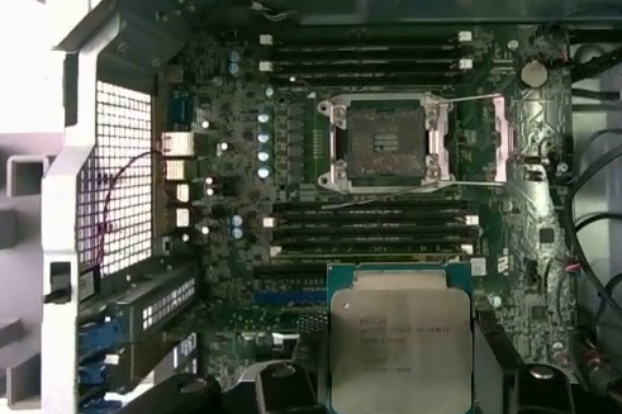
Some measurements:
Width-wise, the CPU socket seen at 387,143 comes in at 3.4 inches.
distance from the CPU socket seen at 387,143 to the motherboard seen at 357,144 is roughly 0.9 inches
